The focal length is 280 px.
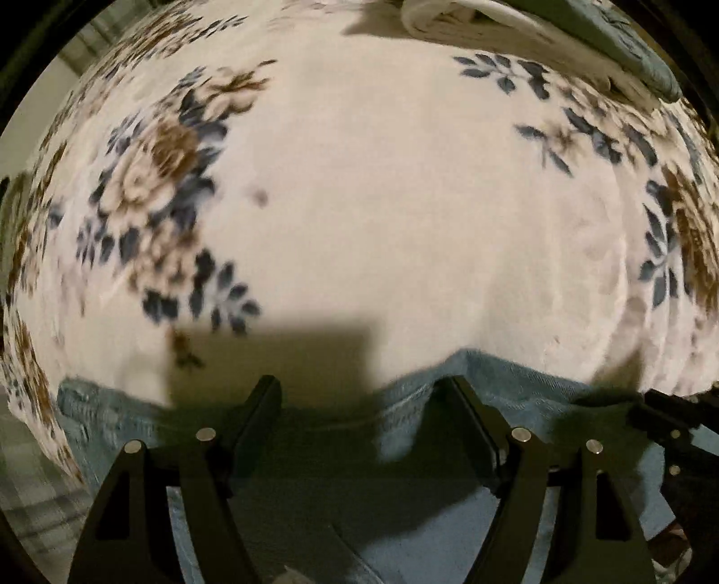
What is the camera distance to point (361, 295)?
5.15 inches

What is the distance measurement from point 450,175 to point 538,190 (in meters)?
0.062

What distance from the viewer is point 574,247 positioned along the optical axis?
13.2 cm

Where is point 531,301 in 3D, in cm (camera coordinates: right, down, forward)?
(9.5, -0.2, 13.3)

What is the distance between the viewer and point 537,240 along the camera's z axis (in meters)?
0.134

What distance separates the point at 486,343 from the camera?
133 millimetres

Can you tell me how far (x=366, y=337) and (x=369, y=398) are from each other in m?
0.031

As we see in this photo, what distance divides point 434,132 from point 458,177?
0.033m

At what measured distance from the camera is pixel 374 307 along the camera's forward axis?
0.131m

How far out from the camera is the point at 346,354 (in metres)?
0.130

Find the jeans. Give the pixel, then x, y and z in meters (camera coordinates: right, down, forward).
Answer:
(516, 395), at (0.086, 0.050, 0.130)

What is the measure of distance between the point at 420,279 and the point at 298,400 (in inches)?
3.42

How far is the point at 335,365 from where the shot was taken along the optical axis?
0.130 m

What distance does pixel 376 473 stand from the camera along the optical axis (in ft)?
0.385

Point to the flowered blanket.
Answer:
(382, 202)

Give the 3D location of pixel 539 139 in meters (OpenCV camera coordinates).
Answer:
(0.125, -0.119, 0.137)
